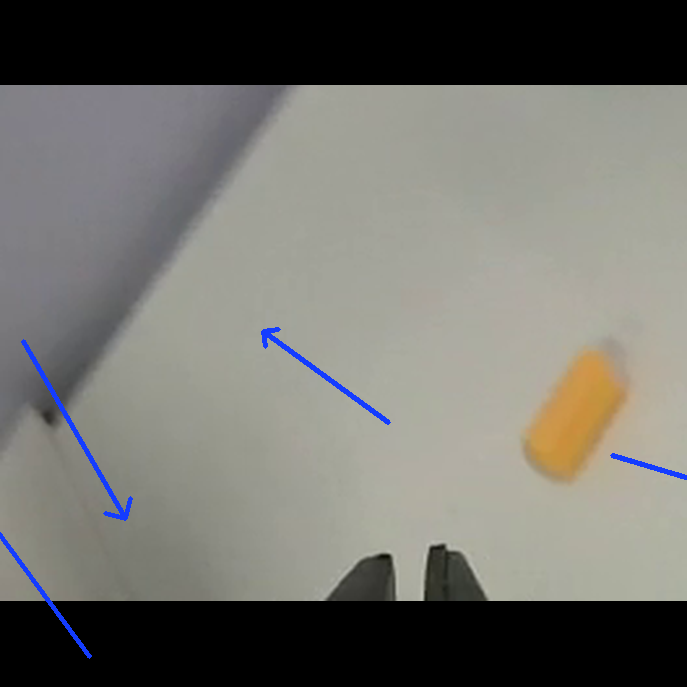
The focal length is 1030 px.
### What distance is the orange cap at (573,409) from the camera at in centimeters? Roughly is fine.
Around 35 centimeters.

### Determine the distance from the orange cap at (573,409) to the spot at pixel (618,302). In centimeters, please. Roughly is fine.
Estimated: 5 centimeters.

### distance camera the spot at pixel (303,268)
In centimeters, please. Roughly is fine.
Somewhere near 51 centimeters.

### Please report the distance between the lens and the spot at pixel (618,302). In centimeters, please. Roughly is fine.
37 centimeters, roughly.

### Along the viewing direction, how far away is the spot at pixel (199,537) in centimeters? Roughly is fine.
Around 49 centimeters.

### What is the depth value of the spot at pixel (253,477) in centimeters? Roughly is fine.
About 48 centimeters from the camera.

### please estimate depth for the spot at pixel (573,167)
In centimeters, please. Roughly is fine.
It's about 41 centimeters away.

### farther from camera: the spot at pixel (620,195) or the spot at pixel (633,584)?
The spot at pixel (620,195) lies farther out.

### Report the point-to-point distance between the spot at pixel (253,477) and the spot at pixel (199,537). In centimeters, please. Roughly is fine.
Just about 4 centimeters.

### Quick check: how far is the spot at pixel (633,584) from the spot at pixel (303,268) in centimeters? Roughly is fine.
About 24 centimeters.

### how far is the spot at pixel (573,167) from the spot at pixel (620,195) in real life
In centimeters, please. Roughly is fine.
Looks like 3 centimeters.

